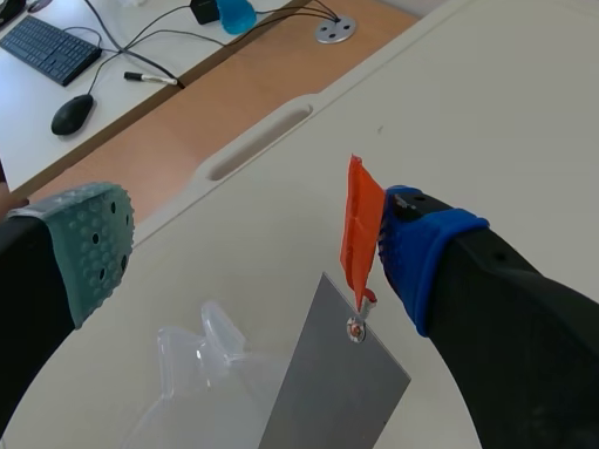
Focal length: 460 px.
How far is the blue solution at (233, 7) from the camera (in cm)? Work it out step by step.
Real size ≈ 5.5 cm
Edges: (220, 14), (246, 1)
Apparent size = √((246 - 220)² + (14 - 1)²) = 29 px
Depth = focal length × real size / apparent size = 460 × 5.5 / 29 = 87.2 cm
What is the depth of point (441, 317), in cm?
10.7
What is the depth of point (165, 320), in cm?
29.8
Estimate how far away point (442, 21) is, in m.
0.391
